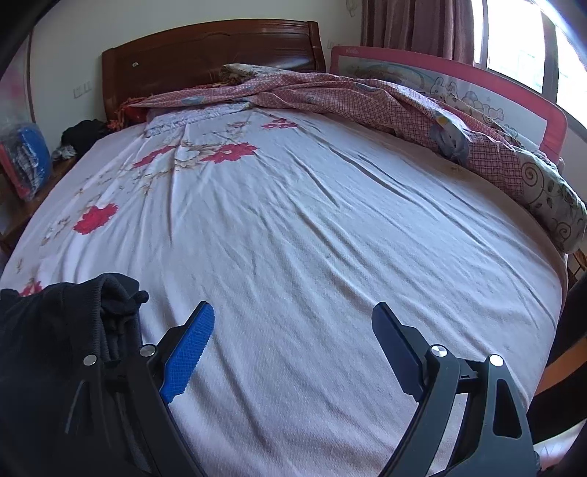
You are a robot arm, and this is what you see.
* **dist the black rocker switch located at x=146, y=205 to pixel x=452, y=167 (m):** Can't see any black rocker switch
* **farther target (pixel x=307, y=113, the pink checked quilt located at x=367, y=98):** pixel x=307, y=113
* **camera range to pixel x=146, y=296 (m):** 0.120
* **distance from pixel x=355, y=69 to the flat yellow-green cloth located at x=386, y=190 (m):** Not found
